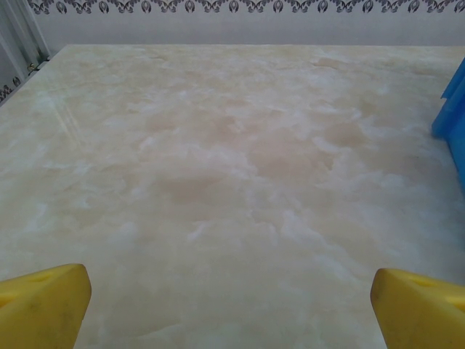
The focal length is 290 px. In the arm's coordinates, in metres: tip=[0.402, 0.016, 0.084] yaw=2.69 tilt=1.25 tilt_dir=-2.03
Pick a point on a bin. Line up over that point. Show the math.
Bin: pixel (454, 109)
Spot straight below the gripper: (227, 346)
Error right in the image ≈ 0.185 m
Error up in the image ≈ 0.162 m
Image right, in the arm's axes = (cos(yaw), sin(yaw)) = (cos(2.69), sin(2.69)) = (-0.900, 0.436)
Image up, in the arm's axes = (-sin(yaw), cos(yaw)) = (-0.436, -0.900)
Move = error right · image right + error up · image up = 0.185 · (-0.900, 0.436) + 0.162 · (-0.436, -0.900) = (-0.237, -0.065) m
Target = tip + move = (0.402, 0.016) + (-0.237, -0.065) = (0.165, -0.049) m
Length of the move = √((-0.237)² + (-0.065)²) = 0.246 m
Lined up to begin with (within 0.02 m)? 0.246 ≥ 0.02, so no
